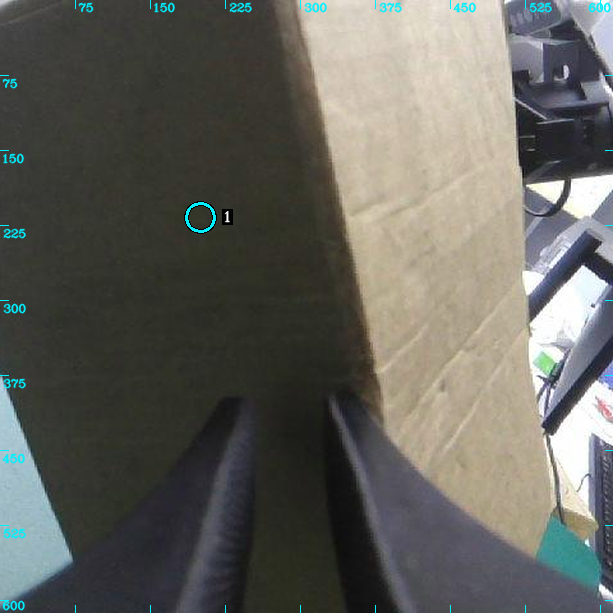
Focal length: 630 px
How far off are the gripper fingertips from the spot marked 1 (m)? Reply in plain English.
Looks like 0.046 m.
